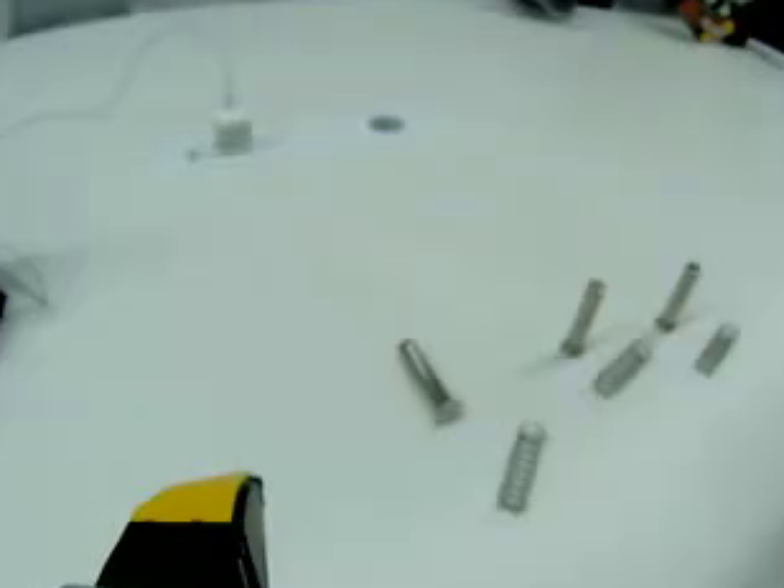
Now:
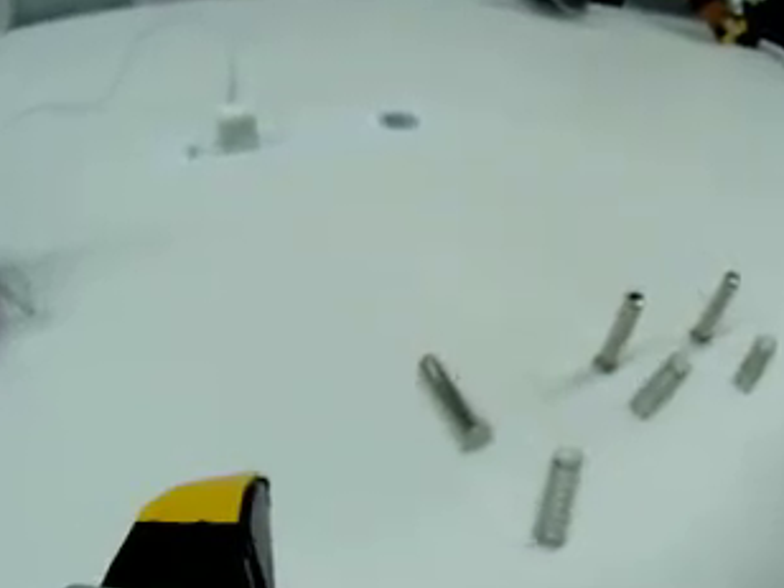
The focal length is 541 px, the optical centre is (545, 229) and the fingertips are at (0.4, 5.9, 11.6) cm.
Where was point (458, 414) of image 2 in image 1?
[431, 391]
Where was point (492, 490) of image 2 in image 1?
[462, 464]
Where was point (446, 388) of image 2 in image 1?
[423, 368]
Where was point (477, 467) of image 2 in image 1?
[448, 441]
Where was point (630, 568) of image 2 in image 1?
[588, 536]
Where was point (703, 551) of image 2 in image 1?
[660, 521]
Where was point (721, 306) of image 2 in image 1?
[684, 295]
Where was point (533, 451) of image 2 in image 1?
[501, 427]
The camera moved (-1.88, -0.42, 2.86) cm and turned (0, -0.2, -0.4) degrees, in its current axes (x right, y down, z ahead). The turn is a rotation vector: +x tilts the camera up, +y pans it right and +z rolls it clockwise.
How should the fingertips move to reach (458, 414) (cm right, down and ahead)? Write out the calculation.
Match in image 1: (431, 391)
Lens distortion: small
Corrected for the turn = (431, 391) rotated by (0, 0.2, 0.4) degrees = (432, 390)
Disparity in x = 432 − 458 = -26 px
Pixels from centre = 432 − 545 = -113 px
Depth = (focal length × move right − pixels from centre × move ahead) / disparity = (541 × (-1.88) − (-113) × 2.86) / (-26) = (-1017.08 − (-323.18)) / (-26) = -693.9 / (-26) = 26.7 cm
Right of the camera ≈ -4.6 cm
Down from the camera ≈ 9.6 cm
From the fingertips = (right, down, depth) − fingertips = (-4.6, 9.6, 26.7) − (0.4, 5.9, 11.6) = (-5.0, 3.7, 15.1) cm
Would closing now pinch that exact spot? no
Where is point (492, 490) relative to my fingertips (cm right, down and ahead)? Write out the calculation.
Match in image 1: (462, 464)
Lens distortion: too large to triangulate
Depth ≈ 24.5 cm
Right of the camera ≈ -2.6 cm
Down from the camera ≈ 12.9 cm
From the fingertips = (right, down, depth) − fingertips = (-2.6, 12.9, 24.5) − (0.4, 5.9, 11.6) = (-3.0, 7.0, 12.9) cm
Would closing now pinch that exact spot? no
